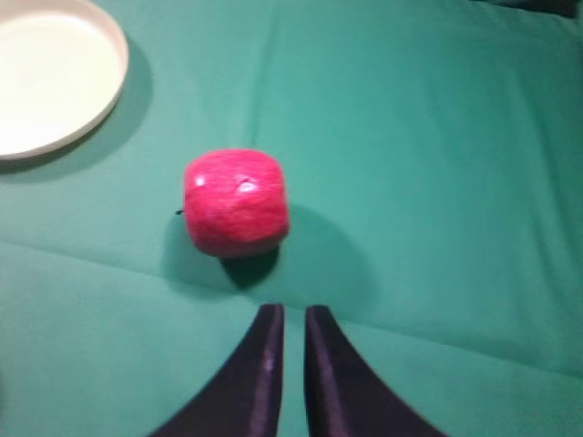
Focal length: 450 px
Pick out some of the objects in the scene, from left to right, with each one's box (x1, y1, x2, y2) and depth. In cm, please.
white plate: [0, 0, 128, 159], 41.6 cm
red apple: [184, 148, 290, 259], 27.7 cm

